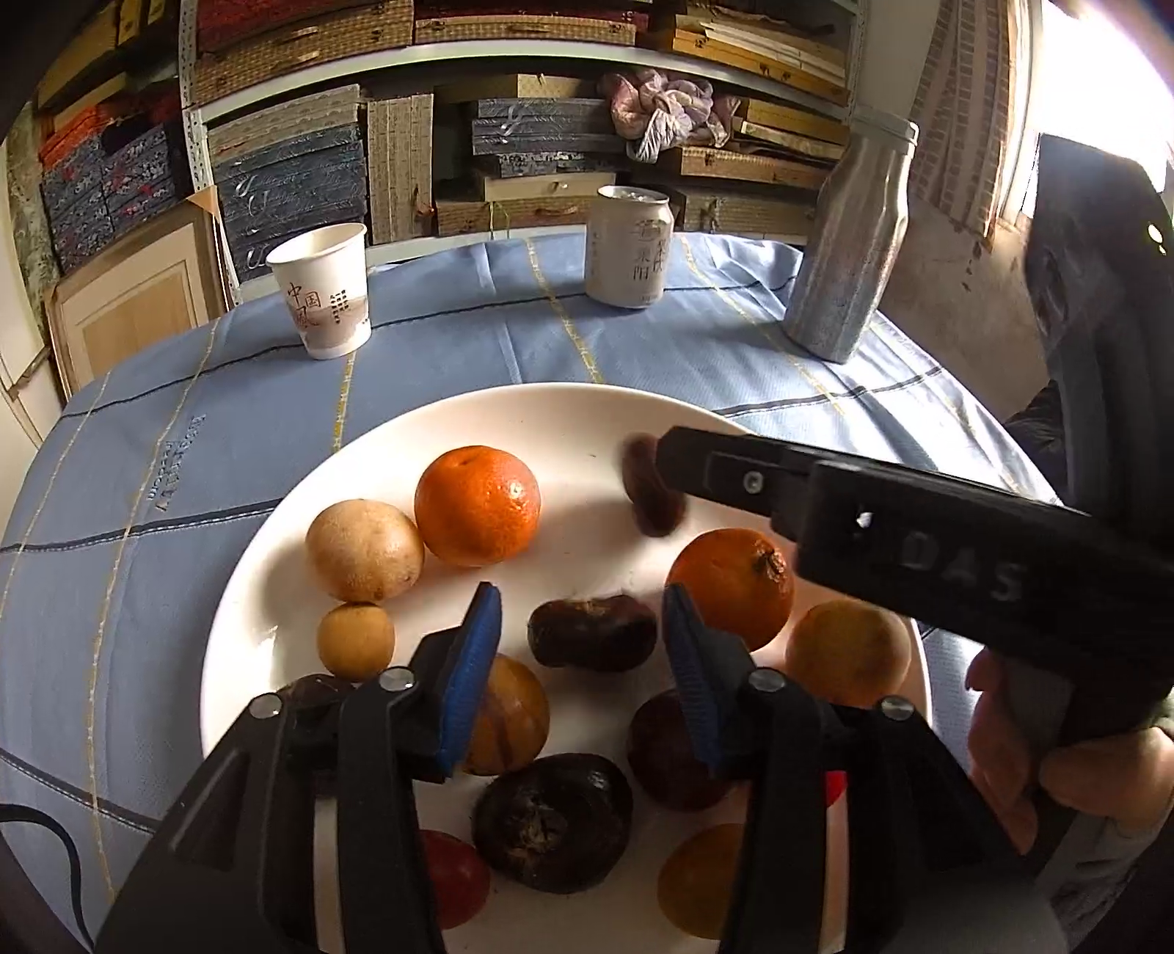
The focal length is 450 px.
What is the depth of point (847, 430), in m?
0.258
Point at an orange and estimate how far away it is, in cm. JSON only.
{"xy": [478, 501], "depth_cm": 14.7}
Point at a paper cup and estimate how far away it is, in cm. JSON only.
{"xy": [320, 269], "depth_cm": 22.7}
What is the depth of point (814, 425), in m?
0.258
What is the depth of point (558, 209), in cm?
101.9
